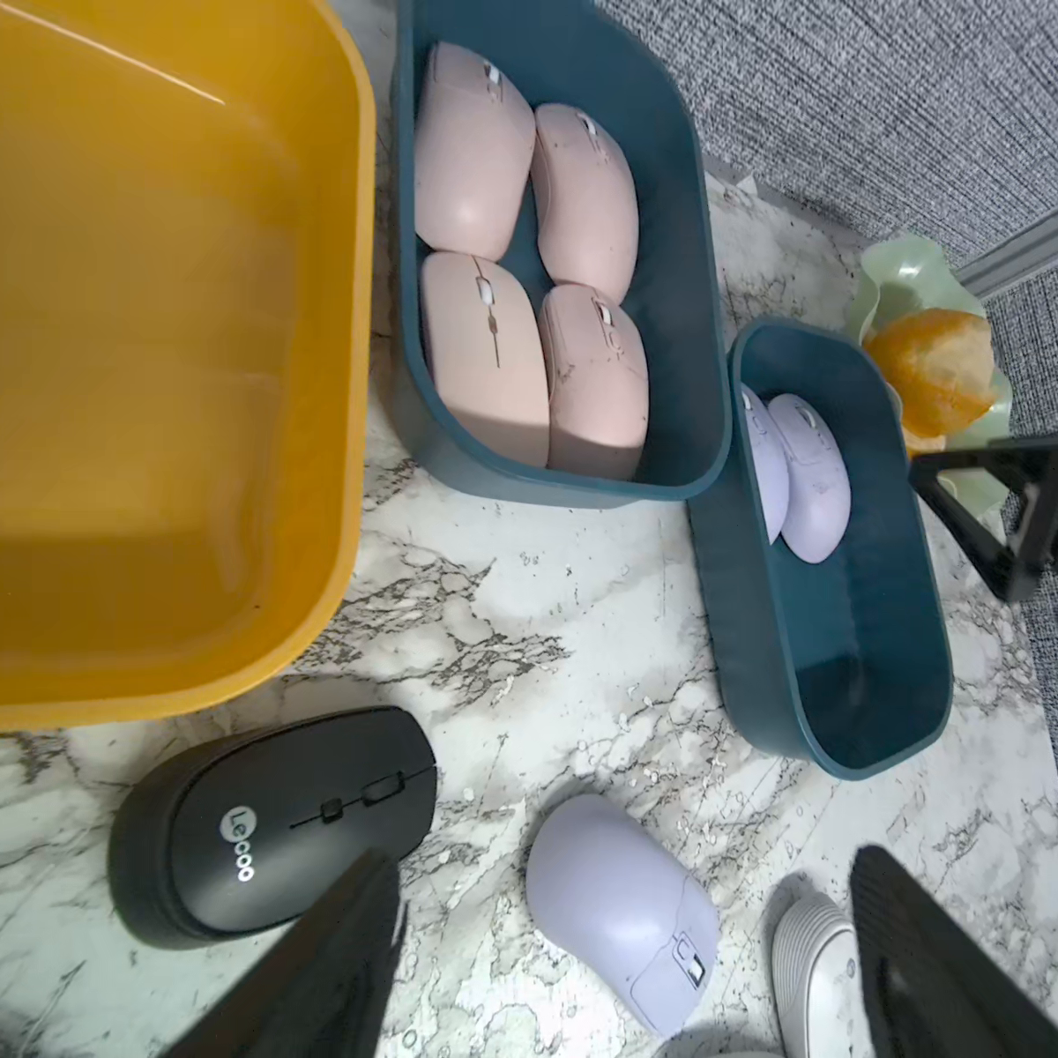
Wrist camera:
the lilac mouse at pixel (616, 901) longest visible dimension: 9.9 centimetres
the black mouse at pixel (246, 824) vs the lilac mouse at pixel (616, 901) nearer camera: the black mouse
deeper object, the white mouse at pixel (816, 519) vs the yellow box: the white mouse
